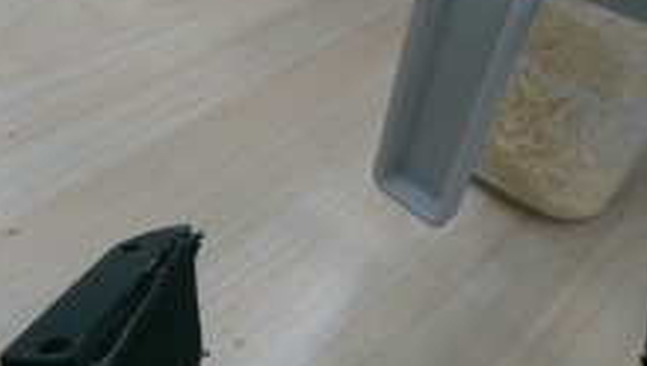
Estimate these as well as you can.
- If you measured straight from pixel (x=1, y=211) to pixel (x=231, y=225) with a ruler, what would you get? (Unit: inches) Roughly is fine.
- 2 inches or so.
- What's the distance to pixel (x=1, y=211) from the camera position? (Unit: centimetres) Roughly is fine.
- 17 centimetres from the camera.
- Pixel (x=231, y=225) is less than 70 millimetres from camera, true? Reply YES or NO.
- NO
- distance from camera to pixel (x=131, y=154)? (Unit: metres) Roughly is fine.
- Depth: 0.19 metres.
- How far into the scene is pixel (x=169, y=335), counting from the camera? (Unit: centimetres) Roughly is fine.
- 9 centimetres.
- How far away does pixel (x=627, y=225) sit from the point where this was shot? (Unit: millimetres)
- 180 millimetres.
